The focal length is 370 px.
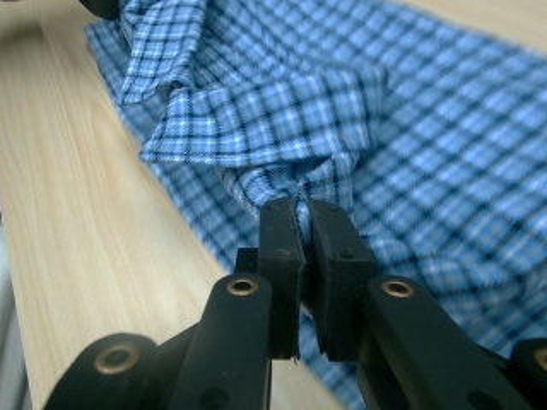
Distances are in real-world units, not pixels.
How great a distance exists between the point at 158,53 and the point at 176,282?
0.115 m

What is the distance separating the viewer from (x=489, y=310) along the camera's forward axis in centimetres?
9.7

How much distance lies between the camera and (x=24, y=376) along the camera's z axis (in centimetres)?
18.2

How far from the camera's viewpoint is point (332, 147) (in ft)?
0.486

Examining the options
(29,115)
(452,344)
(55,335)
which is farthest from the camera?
(29,115)

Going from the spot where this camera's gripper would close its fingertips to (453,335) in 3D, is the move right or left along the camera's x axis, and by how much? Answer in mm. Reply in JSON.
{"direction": "right", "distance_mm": 20}

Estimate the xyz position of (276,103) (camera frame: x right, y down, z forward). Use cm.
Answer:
(0.1, -4.1, 15.1)

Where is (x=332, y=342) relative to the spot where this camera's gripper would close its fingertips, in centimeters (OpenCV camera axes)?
(0.5, 2.1, -3.7)

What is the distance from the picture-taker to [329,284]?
0.074m

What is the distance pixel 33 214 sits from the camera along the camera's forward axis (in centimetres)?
18.0

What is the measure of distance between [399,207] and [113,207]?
4.98 inches

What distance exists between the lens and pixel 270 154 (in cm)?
14.5

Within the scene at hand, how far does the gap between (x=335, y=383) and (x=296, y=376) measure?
1.1cm

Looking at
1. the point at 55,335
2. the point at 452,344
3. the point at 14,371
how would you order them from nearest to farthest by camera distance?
the point at 452,344
the point at 55,335
the point at 14,371

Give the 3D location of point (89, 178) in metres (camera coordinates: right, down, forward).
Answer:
(-0.094, -0.014, 0.188)

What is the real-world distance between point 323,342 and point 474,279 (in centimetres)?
4.5

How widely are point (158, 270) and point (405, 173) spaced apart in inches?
4.20

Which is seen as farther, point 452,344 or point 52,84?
point 52,84

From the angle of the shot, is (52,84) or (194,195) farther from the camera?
(52,84)

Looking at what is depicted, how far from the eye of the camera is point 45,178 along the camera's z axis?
194 millimetres

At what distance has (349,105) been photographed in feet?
0.505

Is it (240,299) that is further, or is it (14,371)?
(14,371)

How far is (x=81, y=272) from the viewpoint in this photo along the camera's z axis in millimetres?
156

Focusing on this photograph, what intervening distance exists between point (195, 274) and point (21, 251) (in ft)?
0.293

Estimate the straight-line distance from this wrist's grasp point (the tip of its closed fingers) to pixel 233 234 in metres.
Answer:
0.039

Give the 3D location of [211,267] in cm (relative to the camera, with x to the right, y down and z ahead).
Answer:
(-2.4, 2.4, 14.3)

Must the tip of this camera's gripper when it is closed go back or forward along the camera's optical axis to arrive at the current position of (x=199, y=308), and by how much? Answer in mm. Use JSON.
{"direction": "forward", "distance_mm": 25}
